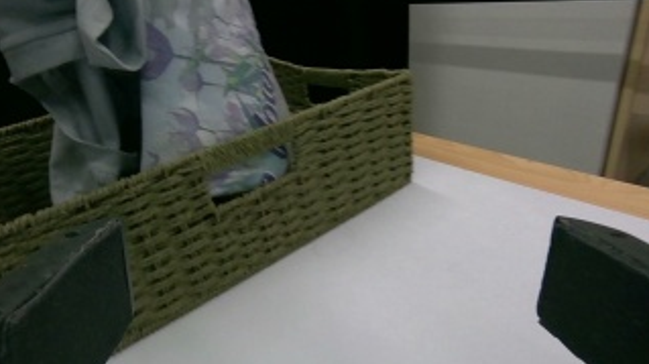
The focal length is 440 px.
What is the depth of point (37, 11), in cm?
26.9
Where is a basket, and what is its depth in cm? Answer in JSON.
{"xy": [200, 243], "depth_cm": 33.3}
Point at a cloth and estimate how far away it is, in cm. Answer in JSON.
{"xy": [129, 35], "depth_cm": 28.0}
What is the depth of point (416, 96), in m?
1.740
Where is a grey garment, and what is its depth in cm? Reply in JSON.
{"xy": [66, 7], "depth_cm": 27.1}
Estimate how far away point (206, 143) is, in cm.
32.3
